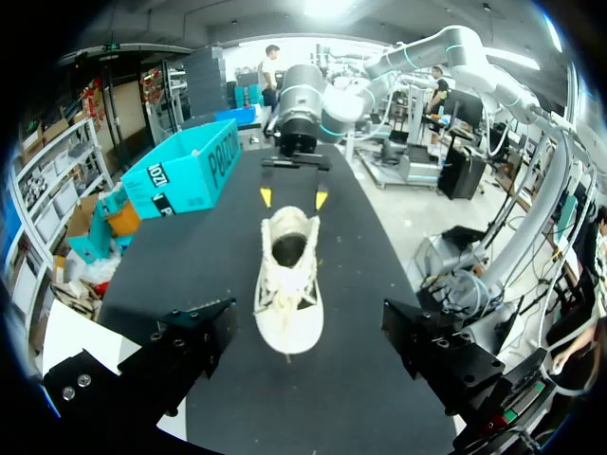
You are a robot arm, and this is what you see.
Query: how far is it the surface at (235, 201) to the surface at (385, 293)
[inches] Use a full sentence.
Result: A string stretched from the surface at (235, 201) to the surface at (385, 293) would measure 16.5 in.
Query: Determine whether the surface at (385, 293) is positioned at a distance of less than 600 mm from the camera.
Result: Yes
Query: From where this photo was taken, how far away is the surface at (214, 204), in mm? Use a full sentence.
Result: From where the picture was taken, the surface at (214, 204) is about 494 mm away.
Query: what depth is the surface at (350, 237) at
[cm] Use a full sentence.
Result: The surface at (350, 237) appears at a camera distance of 41.4 cm.
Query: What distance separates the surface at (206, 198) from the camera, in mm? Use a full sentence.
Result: In this image, the depth of the surface at (206, 198) is roughly 459 mm.
